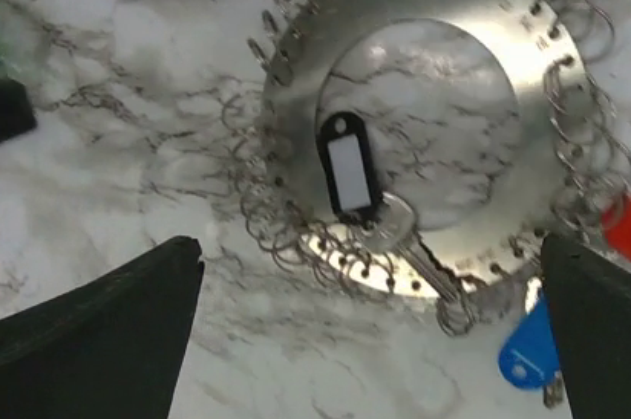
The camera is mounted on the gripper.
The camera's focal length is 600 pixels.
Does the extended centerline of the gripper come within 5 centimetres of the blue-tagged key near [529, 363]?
No.

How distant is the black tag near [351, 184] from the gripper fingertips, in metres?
0.107 metres.

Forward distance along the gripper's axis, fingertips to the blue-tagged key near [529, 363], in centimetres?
1.2 centimetres.

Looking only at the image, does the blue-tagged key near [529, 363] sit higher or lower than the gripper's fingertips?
Lower.

